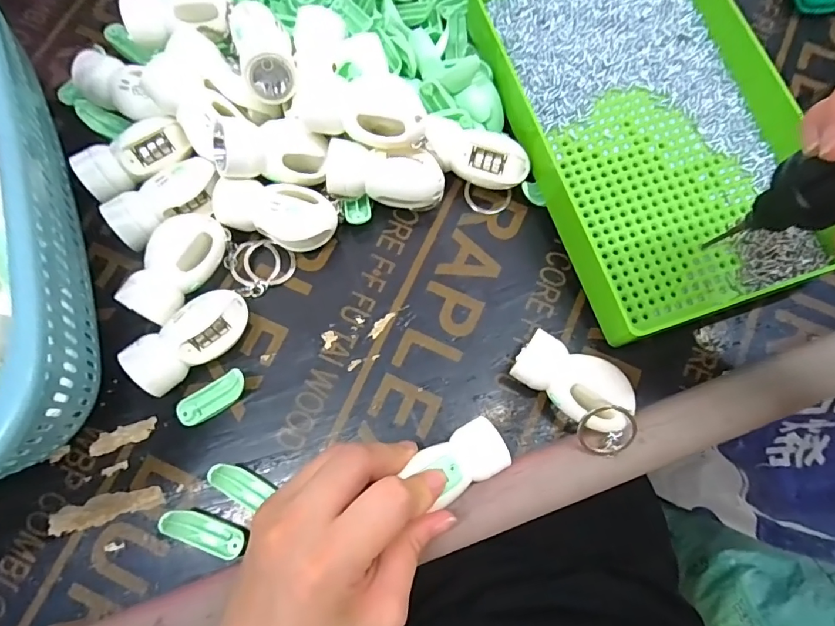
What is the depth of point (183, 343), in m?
0.24
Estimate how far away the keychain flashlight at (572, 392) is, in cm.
25.7
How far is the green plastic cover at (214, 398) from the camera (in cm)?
25.9
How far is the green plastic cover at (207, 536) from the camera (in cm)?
24.6
